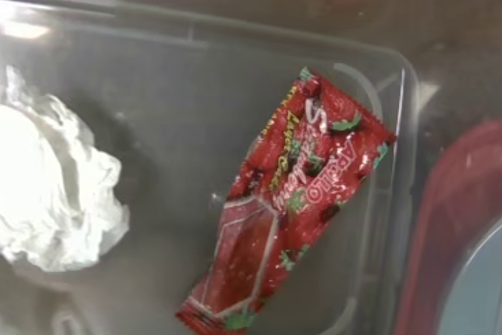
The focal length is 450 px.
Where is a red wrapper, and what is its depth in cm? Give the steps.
Pixel: (321, 146)
Endpoints: (196, 331), (351, 100)
Span in pixels = sqrt((351 - 196)^2 + (331 - 100)^2) = 278 px
Real span: about 13.3 cm
Depth = focal length * real span / span in pixels = 450 * 13.3 / 278 = 21.5 cm
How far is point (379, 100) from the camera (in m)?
0.223
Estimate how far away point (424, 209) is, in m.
0.219
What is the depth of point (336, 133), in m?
0.211
